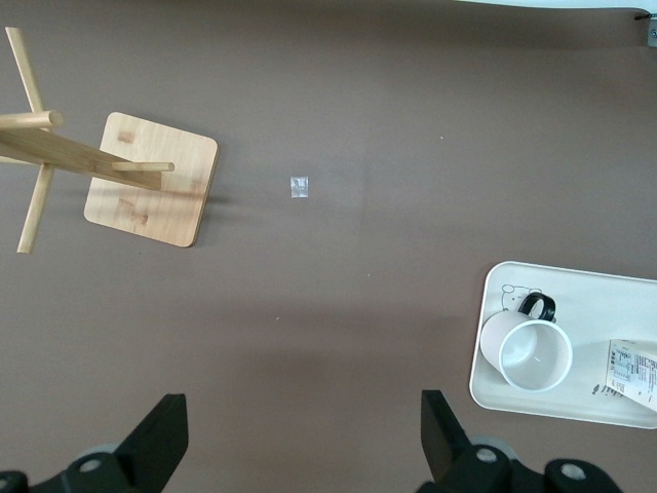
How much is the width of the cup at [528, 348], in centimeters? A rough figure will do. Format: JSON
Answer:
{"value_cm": 9}
